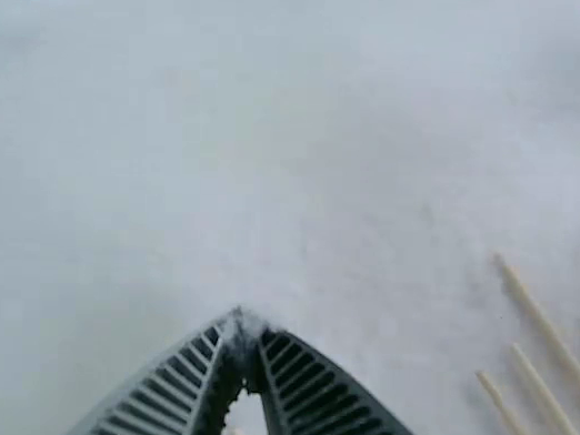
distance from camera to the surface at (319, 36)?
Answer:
Depth: 290 mm.
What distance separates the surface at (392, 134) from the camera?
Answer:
About 255 mm.
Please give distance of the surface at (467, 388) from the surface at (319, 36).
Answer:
The distance is about 199 mm.
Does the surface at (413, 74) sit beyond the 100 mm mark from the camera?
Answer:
yes
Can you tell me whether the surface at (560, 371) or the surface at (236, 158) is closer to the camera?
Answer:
Looks like the surface at (560, 371).
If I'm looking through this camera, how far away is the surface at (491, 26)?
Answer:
That's 278 mm.
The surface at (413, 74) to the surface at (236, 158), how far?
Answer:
That's roughly 102 mm.
